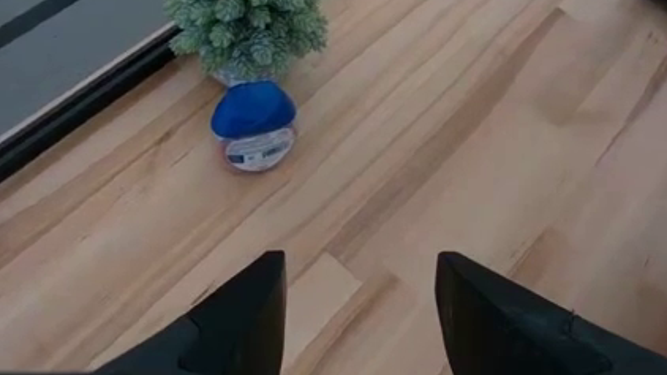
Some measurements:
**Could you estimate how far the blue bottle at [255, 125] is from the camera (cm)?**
40.6 cm or so.

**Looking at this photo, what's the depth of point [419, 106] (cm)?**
Around 53.1 cm.

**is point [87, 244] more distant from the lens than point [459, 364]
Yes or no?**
Yes.

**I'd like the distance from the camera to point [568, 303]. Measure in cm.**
The camera is 45.5 cm from point [568, 303].

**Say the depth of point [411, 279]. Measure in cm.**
44.9 cm or so.

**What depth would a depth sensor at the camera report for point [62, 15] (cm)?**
Its depth is about 161.0 cm.

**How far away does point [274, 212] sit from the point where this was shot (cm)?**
46.2 cm or so.

